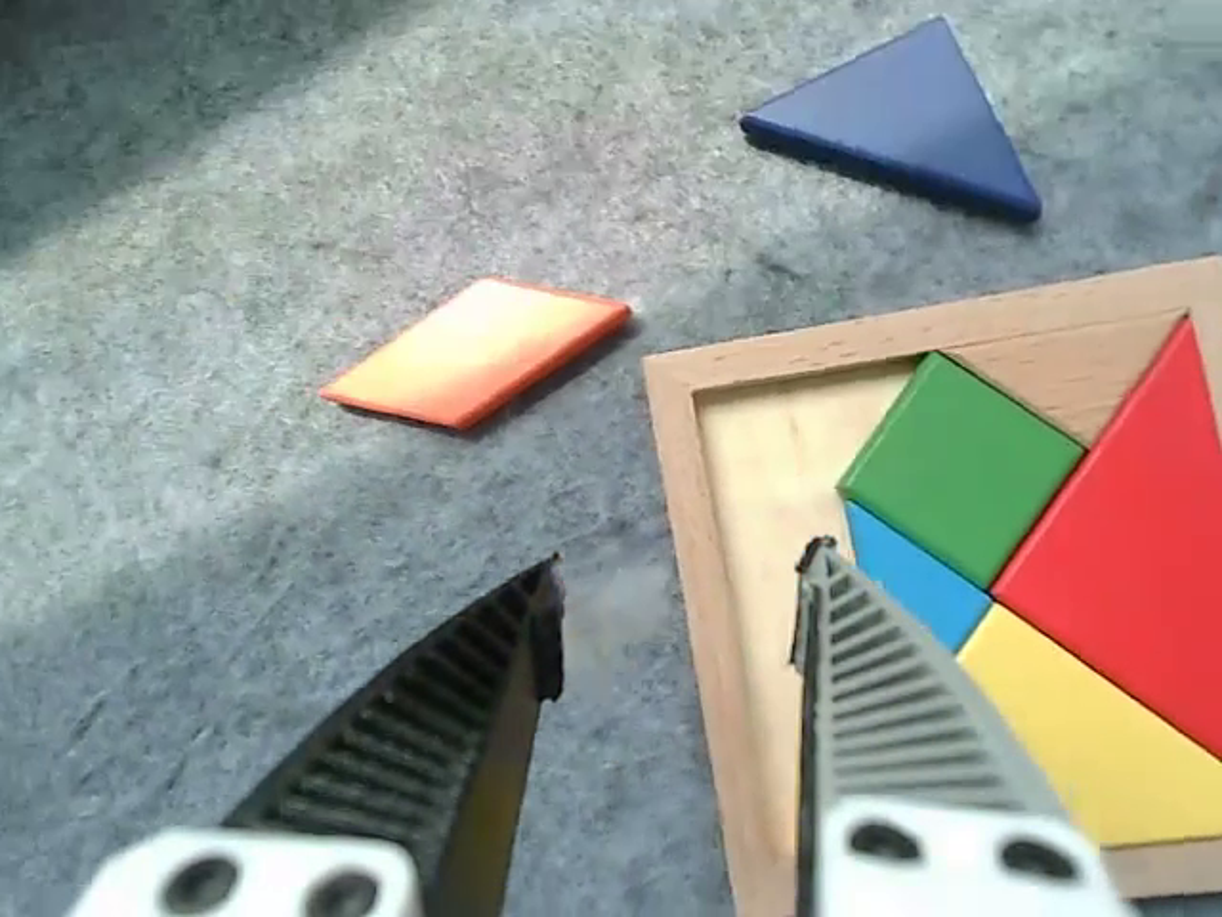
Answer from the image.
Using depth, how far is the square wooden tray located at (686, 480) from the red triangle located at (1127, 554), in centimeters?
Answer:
Estimated: 8.8 cm.
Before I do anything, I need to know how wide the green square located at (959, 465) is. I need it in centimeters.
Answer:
Roughly 3.6 cm.
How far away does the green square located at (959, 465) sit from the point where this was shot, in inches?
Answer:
The depth is 6.9 in.
